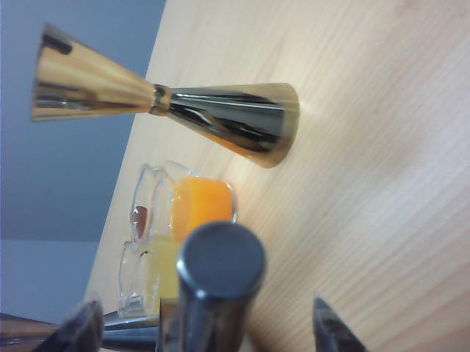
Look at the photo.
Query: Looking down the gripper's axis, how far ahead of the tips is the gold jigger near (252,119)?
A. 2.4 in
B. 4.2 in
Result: B. 4.2 in
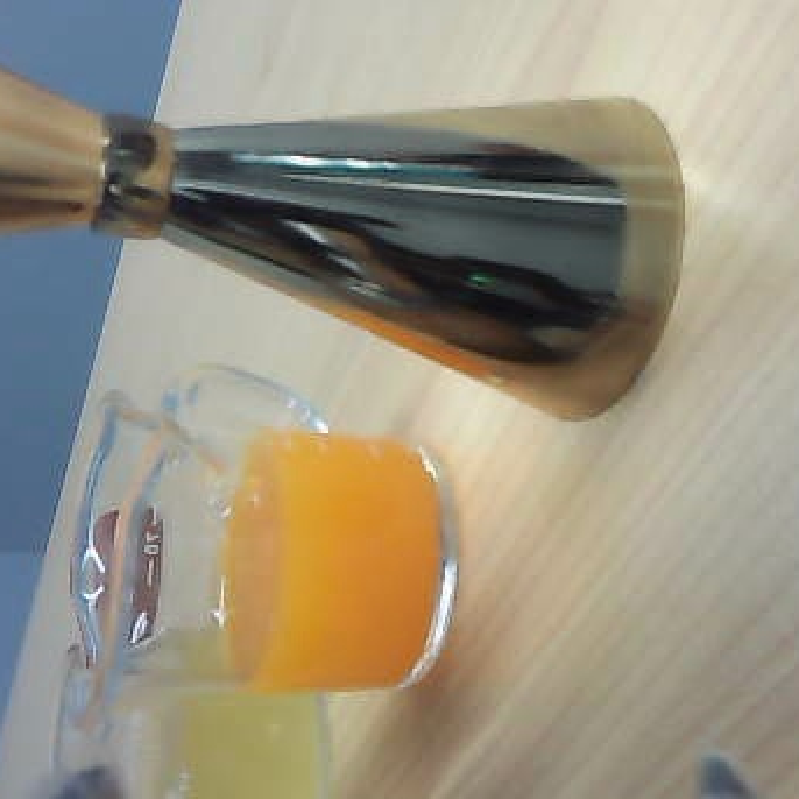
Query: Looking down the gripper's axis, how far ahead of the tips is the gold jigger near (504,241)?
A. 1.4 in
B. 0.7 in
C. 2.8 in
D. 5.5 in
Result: C. 2.8 in
